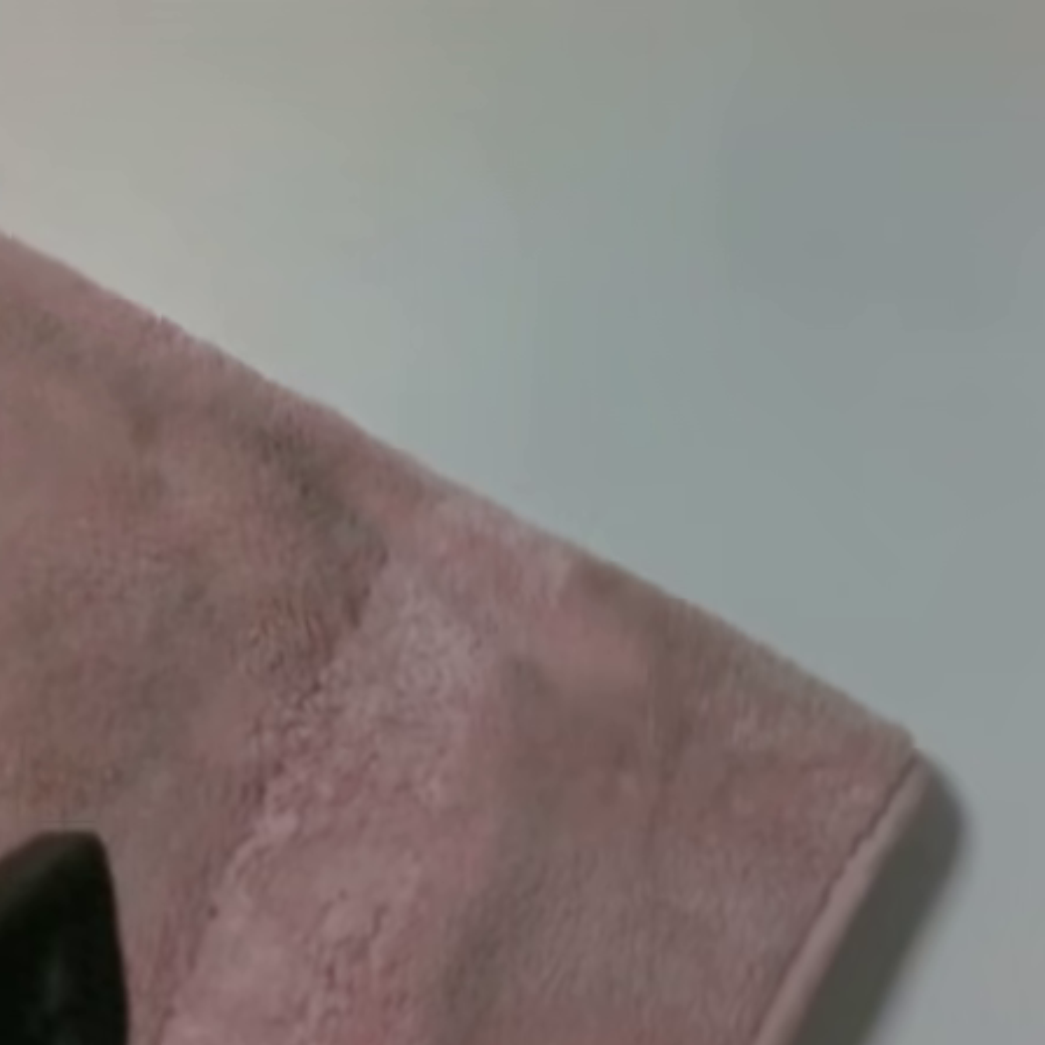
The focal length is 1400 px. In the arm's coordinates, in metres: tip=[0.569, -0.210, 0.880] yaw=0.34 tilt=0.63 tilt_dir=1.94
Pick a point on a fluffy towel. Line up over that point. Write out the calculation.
Fluffy towel: at (478, 831)
Spot straight below the gripper: (643, 923)
Offset right in the picture ≈ -0.029 m
Offset up in the picture ≈ 0.016 m
Picture right, in the arm's axes = (cos(yaw), sin(yaw)) = (cos(0.34), sin(0.34)) = (0.943, 0.333)
Picture up, in the arm's axes = (-sin(yaw), cos(yaw)) = (-0.333, 0.943)
Move = offset right · picture right + offset up · picture up = -0.029 · (0.943, 0.333) + 0.016 · (-0.333, 0.943) = (-0.033, 0.005) m
Target = tip + move = (0.569, -0.210) + (-0.033, 0.005) = (0.536, -0.205) m
Distance to move = √((-0.033)² + 0.005²) = 0.033 m
Lined up to begin with (within 0.02 m)? 0.033 ≥ 0.02, so no
